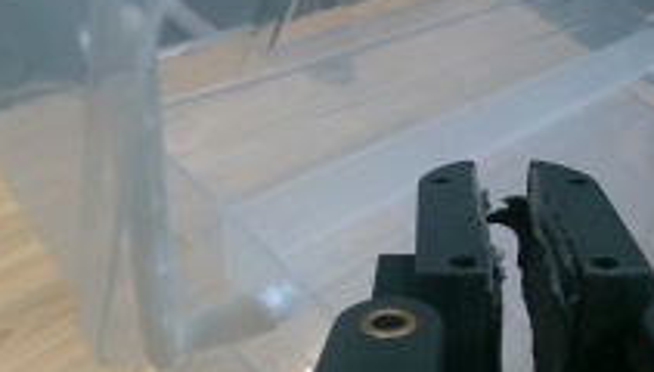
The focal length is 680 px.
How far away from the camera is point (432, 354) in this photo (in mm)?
69

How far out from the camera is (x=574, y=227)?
89 mm

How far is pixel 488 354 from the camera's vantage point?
8.4 centimetres

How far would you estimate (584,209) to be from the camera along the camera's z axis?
0.310ft

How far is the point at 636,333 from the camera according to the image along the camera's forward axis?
0.072m

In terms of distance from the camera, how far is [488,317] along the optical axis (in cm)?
8.3

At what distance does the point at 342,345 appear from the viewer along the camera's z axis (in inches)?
2.83
